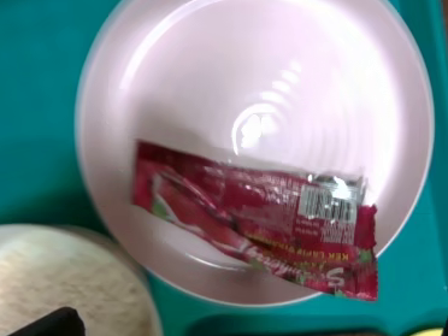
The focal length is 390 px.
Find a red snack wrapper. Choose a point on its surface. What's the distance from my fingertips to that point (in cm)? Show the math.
Where the fingertips would meet: at (260, 330), depth ≈ 9.5 cm
Red snack wrapper: at (288, 220), depth ≈ 21.8 cm
Forward = object depth − fingertip depth = 21.8 − 9.5 = 12.3 cm
Right of the fingertips ≈ 1.4 cm
Down from the fingertips ≈ -1.7 cm
Distance = √(forward² + right² + down²) = √(12.3² + 1.4² + (-1.7)²) = 12.5 cm
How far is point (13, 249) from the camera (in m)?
0.187
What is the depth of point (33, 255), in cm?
19.5
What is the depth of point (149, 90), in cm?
20.5
